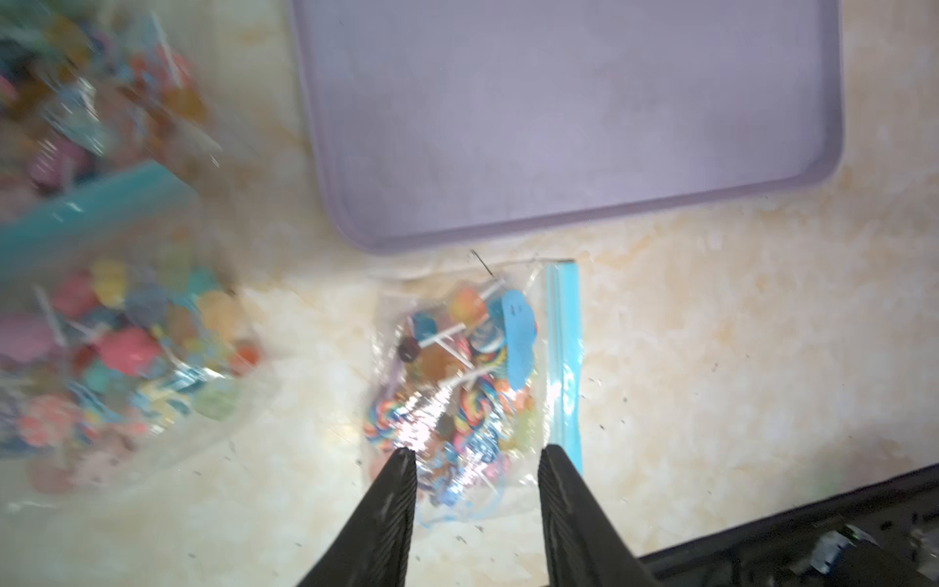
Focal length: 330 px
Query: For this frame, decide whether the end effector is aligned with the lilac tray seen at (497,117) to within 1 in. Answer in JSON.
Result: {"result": false}
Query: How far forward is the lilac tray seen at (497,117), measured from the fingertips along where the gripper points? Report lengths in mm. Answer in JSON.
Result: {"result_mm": 168}
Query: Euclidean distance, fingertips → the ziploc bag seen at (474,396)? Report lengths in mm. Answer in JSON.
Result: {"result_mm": 122}
